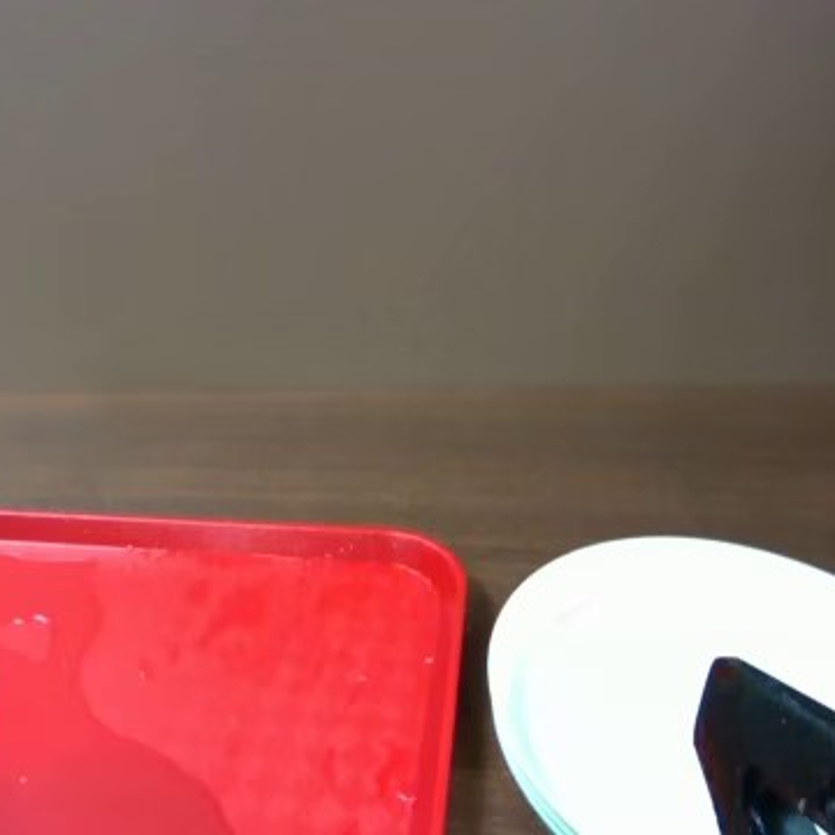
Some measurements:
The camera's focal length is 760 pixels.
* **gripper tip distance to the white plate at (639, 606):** 29.2 centimeters
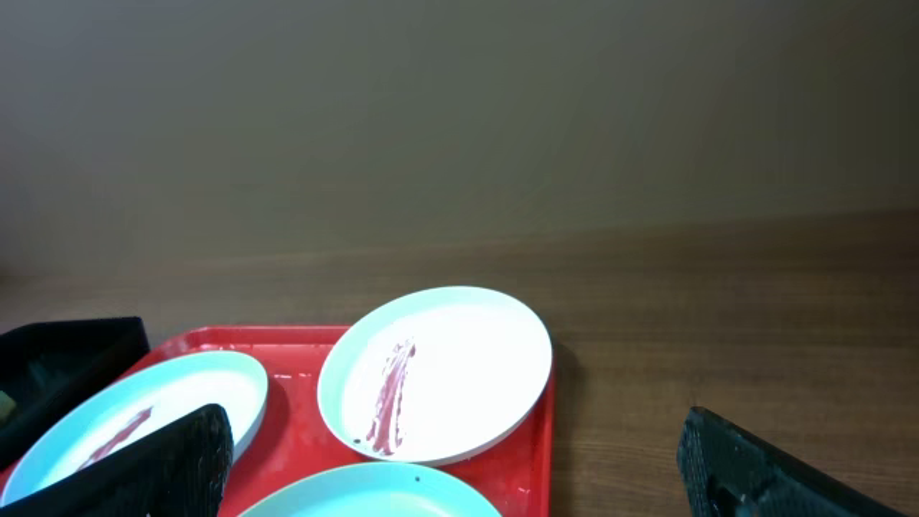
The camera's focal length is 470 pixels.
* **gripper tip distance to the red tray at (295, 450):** 29.4 centimeters
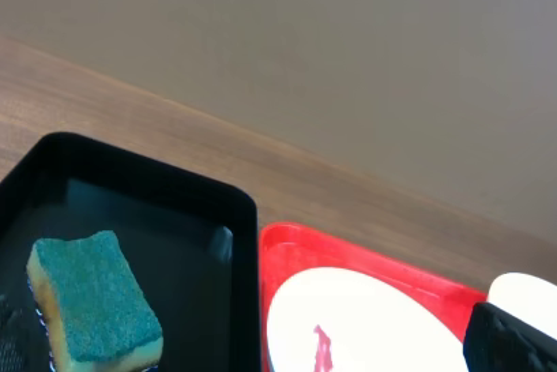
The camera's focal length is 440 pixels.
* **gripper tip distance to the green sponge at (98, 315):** 18.0 centimeters
